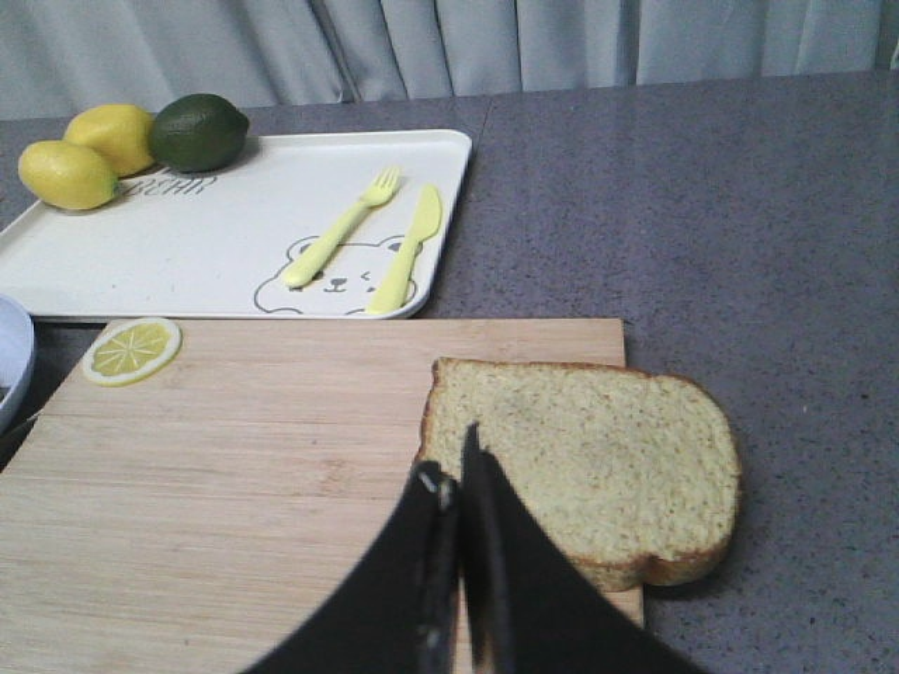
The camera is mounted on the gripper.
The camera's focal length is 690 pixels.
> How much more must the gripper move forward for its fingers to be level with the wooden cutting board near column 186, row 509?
183 millimeters from the fingertips.
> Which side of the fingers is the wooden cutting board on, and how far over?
Just about 129 millimeters to the left.
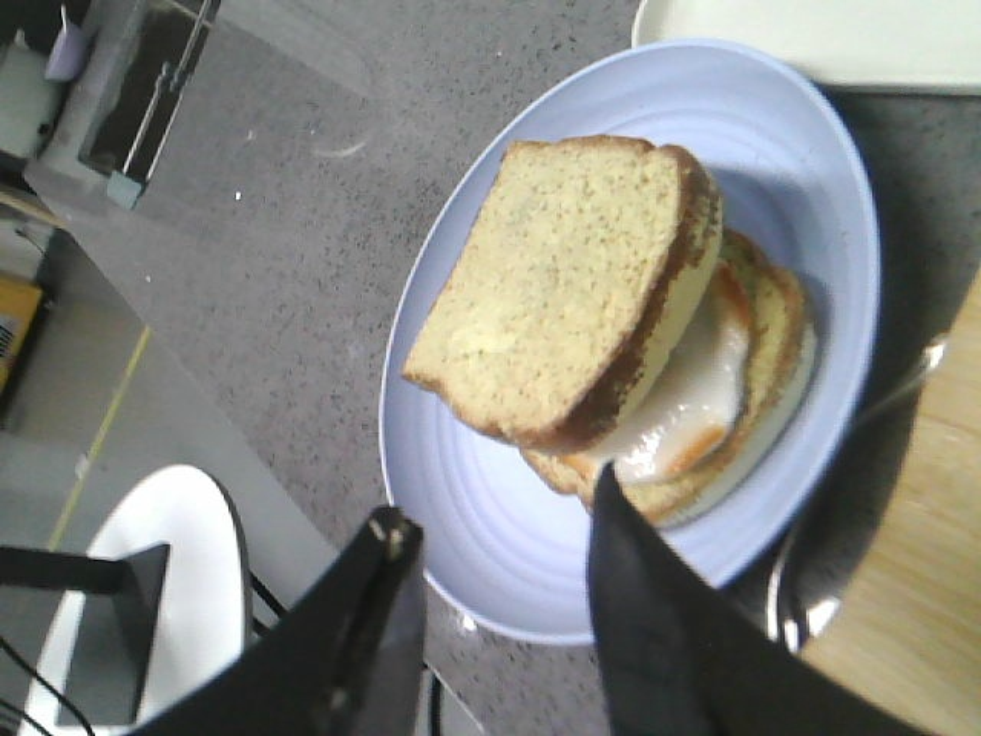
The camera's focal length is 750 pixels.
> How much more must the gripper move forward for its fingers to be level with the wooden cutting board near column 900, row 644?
53 millimeters from the fingertips.
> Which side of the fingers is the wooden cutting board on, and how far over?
Just about 99 millimeters to the right.
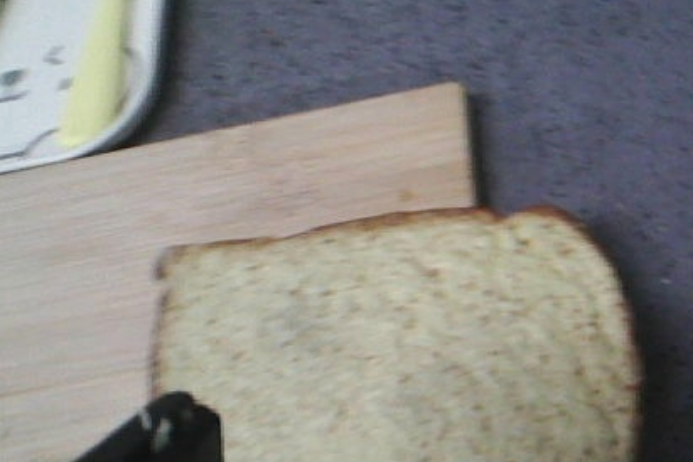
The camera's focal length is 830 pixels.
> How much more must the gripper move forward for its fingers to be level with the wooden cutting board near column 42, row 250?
176 millimeters from the fingertips.
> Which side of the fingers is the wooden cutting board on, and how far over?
Just about 155 millimeters to the left.
